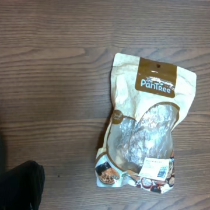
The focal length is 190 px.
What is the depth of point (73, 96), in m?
0.327
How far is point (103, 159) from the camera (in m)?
0.304
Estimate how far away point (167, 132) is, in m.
0.319
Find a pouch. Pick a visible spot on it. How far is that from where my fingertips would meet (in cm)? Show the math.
Where the fingertips would meet: at (130, 172), depth ≈ 9.5 cm
Pouch: at (145, 126), depth ≈ 30.8 cm
Forward = object depth − fingertip depth = 30.8 − 9.5 = 21.3 cm
Right of the fingertips ≈ 2.2 cm
Down from the fingertips ≈ 0.0 cm
Distance = √(forward² + right² + down²) = √(21.3² + 2.2² + 0.0²) = 21.4 cm
